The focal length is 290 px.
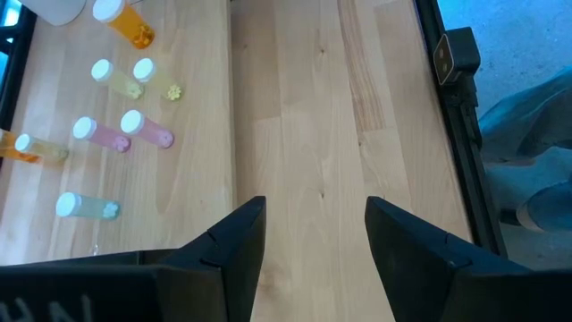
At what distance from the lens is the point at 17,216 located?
46.7 cm

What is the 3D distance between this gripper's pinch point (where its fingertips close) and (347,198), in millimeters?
232

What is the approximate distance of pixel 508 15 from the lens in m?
1.167

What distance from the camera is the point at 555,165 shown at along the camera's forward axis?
92.6 cm

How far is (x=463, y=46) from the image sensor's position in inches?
11.42

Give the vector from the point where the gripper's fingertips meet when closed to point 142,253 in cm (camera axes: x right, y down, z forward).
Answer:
(-10.5, 3.9, 7.6)

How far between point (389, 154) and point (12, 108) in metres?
0.681

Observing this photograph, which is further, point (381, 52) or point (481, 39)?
point (481, 39)

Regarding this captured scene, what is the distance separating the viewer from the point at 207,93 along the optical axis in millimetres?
373

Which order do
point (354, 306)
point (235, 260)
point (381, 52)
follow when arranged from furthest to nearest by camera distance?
point (381, 52) → point (354, 306) → point (235, 260)

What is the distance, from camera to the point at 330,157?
1.155 ft

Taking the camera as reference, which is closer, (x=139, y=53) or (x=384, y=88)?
(x=384, y=88)

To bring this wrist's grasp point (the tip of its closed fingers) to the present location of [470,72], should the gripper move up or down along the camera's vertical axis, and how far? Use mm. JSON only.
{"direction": "up", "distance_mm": 112}

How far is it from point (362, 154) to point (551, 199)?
0.609 meters

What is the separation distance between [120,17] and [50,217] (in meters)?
0.323

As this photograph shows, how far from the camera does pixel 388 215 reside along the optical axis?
0.286 ft

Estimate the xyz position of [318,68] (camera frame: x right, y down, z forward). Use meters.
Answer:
(0.041, -0.129, 0.391)

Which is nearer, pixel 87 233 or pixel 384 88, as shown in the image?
pixel 384 88

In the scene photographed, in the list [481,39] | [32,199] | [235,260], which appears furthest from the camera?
[481,39]

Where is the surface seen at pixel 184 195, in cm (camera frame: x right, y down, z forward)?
(-12.3, 3.8, 34.1)

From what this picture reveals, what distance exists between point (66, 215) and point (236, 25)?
0.345 m

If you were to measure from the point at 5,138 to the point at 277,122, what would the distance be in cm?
42.8

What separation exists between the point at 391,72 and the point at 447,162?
13.1 centimetres

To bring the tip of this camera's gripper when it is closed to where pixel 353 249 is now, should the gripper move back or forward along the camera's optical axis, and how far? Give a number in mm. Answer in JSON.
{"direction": "forward", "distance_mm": 207}

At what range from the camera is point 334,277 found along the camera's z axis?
314mm

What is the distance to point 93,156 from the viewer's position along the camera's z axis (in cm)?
45.8

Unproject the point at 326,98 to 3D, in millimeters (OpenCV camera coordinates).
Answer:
(49, -84, 376)
